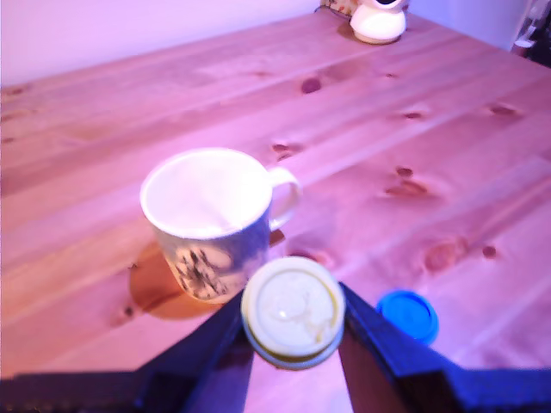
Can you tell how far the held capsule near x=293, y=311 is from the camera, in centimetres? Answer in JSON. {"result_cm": 10.8}
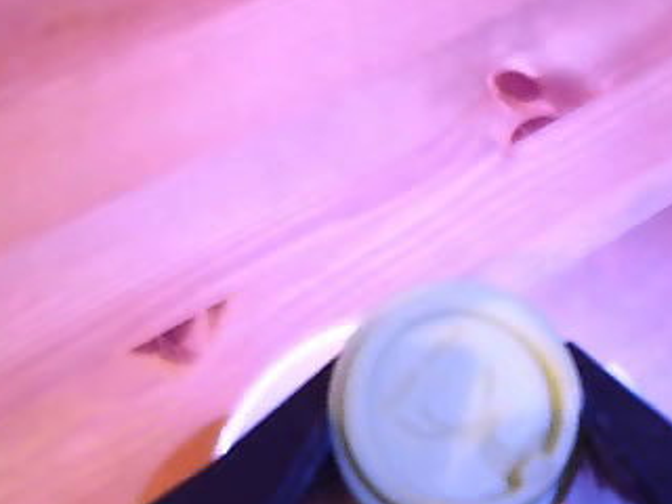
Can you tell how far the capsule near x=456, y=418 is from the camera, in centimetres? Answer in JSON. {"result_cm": 10.7}
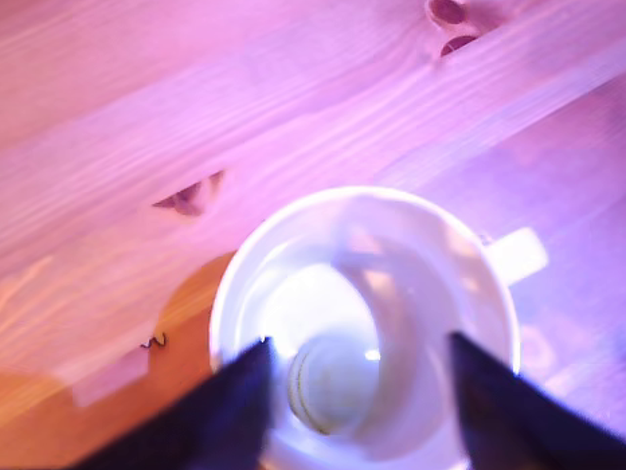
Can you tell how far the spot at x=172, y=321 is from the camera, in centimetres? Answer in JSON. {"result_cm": 23.5}
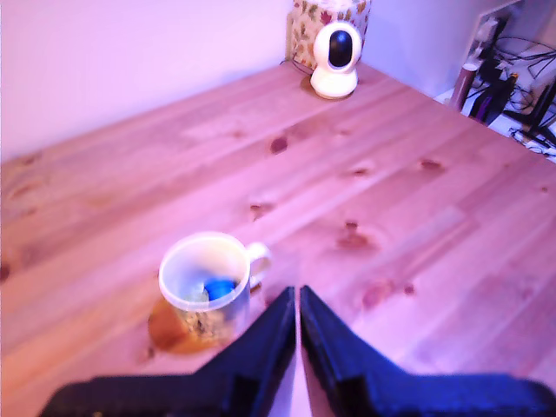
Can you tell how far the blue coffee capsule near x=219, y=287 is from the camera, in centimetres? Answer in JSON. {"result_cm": 40.1}
